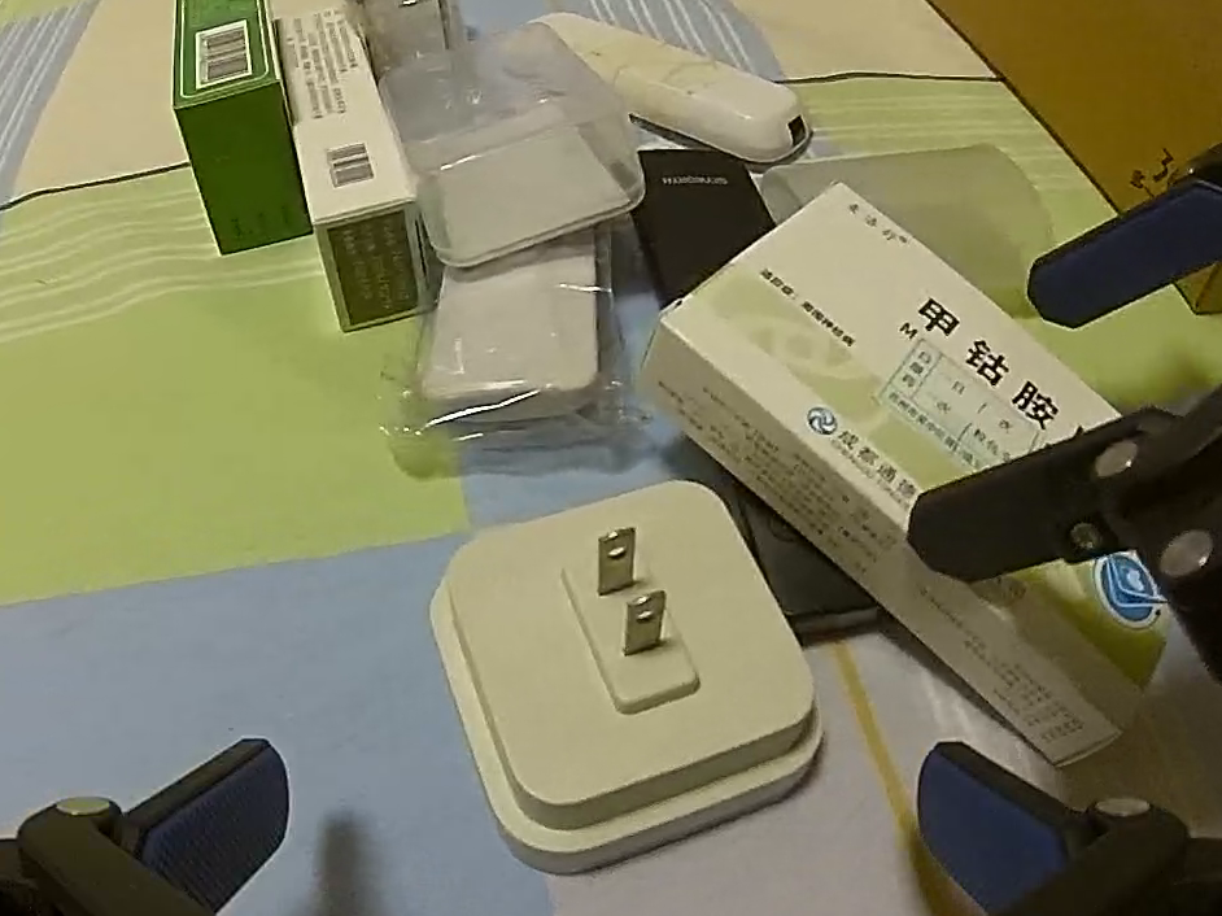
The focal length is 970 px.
Width of the white plug adapter at (631, 684) please.
6.0 centimetres
I'd like the distance from the camera to the white plug adapter at (631, 684).
16.0 centimetres
Pick the nearer of the white barcode box at (357, 180) and the white remote at (746, 116).
The white barcode box
